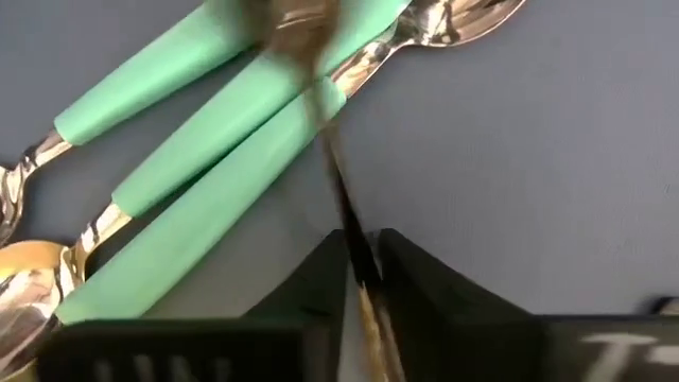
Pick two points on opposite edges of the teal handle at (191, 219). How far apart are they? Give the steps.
Physical span ≈ 1.6 cm
Edges: (175, 201), (213, 244)
Span in the image = √((213 - 175)² + (244 - 201)²) = 57 px
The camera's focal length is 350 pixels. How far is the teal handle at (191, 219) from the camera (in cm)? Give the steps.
Distance = focal length × physical span / span in the image = 350 × 1.6 / 57 = 9.8 cm
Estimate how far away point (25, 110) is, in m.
0.113
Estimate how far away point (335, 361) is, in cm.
6.8
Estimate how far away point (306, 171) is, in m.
0.107
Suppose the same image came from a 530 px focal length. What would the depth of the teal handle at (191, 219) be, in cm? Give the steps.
Distance = focal length × physical span / span in the image = 530 × 1.6 / 57 = 14.9 cm
